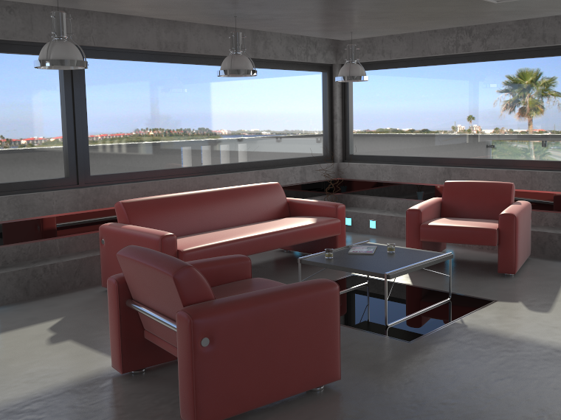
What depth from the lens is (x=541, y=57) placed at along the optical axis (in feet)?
25.5

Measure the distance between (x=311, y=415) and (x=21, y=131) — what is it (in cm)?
443

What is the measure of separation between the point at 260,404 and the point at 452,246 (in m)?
5.11

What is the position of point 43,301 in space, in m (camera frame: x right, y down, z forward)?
(-2.22, 0.85, 6.25)

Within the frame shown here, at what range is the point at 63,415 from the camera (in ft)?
12.6

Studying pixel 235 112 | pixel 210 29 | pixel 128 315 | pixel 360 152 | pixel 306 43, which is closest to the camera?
pixel 128 315

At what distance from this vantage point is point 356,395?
3962mm

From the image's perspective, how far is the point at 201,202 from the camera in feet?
23.2

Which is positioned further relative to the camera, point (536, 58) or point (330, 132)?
point (330, 132)

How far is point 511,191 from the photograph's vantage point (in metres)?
7.30

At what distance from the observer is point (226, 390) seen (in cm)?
359

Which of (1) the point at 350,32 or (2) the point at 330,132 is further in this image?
(2) the point at 330,132

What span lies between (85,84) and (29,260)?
6.30 feet

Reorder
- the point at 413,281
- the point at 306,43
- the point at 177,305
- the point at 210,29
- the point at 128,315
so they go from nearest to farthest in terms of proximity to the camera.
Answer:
the point at 177,305 → the point at 128,315 → the point at 413,281 → the point at 210,29 → the point at 306,43

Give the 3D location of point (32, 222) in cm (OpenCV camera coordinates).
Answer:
(-246, 13, 661)

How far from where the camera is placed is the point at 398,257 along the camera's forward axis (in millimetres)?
5754

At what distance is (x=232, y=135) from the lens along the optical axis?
8594 millimetres

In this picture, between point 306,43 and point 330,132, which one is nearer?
point 306,43

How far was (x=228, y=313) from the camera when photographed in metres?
3.55

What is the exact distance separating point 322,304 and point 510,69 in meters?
5.45

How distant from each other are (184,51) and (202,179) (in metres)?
1.55

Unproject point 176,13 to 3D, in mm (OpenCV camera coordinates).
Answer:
(-960, -1810, 6000)

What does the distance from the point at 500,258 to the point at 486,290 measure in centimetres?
62
